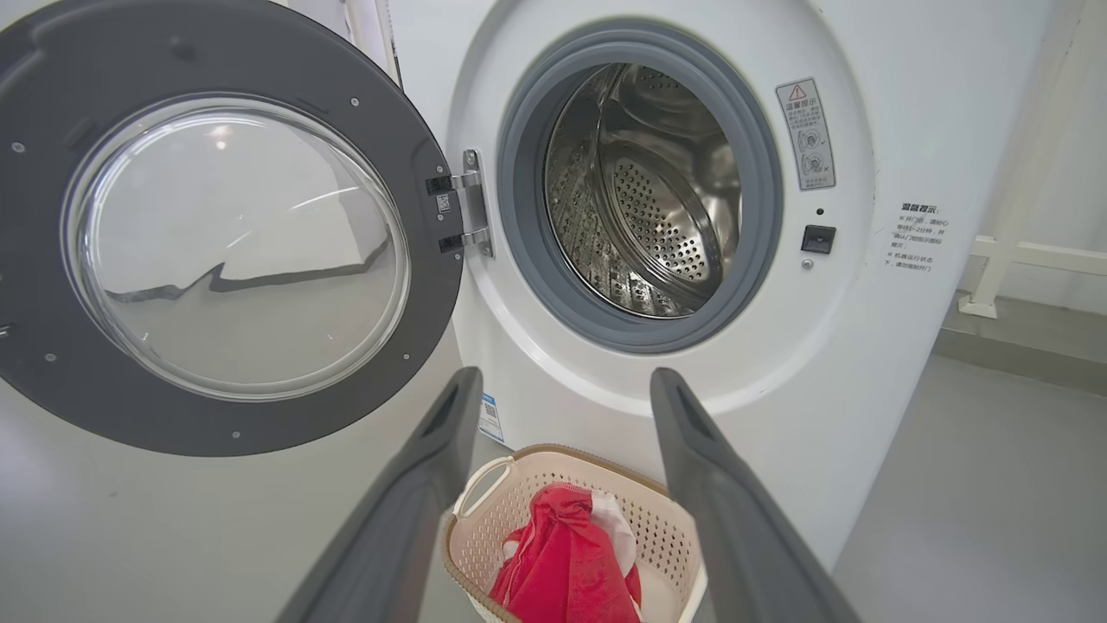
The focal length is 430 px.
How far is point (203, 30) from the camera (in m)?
0.339
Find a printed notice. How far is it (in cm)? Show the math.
Pixel: (797, 93)
Edges: (795, 82), (821, 187)
Apparent size = √((821 - 795)² + (187 - 82)²) = 108 px
Actual size ≈ 8.0 cm
Distance = focal length × actual size / apparent size = 430 × 8.0 / 108 = 31.9 cm
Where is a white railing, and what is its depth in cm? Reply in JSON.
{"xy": [1005, 249], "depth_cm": 84.9}
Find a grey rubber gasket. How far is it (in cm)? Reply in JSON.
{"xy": [647, 44], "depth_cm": 35.6}
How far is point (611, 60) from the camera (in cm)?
38.0
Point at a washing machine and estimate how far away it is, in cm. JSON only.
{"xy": [655, 184], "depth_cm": 74.4}
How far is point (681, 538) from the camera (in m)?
0.495
